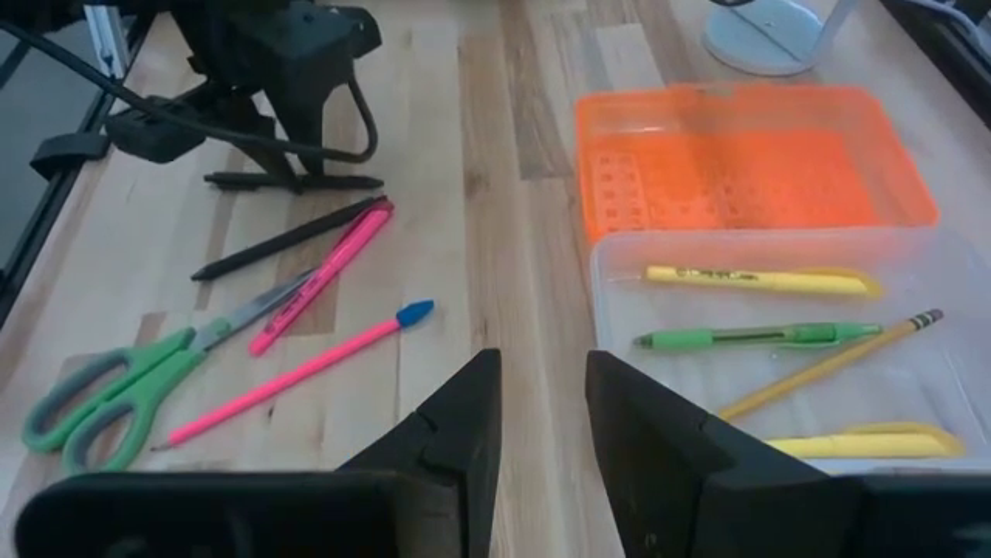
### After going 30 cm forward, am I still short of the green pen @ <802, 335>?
nope

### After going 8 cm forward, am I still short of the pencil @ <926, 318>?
yep

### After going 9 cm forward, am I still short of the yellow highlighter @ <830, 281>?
yep

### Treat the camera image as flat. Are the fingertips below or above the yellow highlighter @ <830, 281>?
below

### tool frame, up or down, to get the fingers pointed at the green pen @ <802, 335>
down

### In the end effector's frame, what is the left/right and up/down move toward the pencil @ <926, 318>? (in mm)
right by 242 mm, then down by 67 mm

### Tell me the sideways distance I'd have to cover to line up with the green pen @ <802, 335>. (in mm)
right by 166 mm

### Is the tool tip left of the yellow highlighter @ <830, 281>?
yep

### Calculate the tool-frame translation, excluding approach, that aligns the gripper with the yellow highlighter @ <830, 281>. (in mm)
right by 191 mm, then down by 50 mm

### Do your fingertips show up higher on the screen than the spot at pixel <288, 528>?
yep

